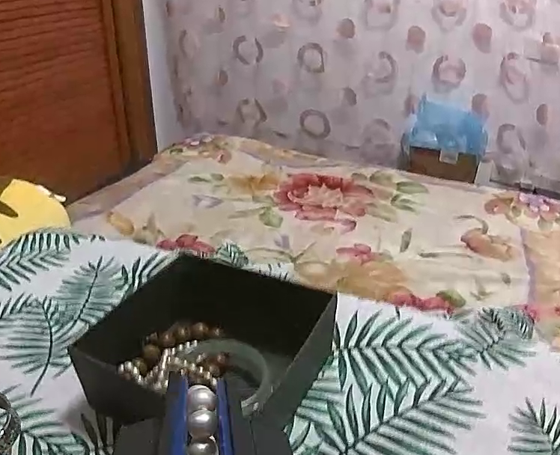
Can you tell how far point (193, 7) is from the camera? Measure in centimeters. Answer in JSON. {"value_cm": 211.2}
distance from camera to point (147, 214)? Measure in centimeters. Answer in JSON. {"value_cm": 109.7}
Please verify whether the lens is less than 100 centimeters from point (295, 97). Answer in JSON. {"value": false}
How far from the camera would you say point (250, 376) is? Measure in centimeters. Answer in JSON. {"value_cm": 31.0}
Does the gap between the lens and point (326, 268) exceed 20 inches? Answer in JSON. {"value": true}
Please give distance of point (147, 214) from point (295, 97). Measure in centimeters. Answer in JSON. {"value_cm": 129.9}
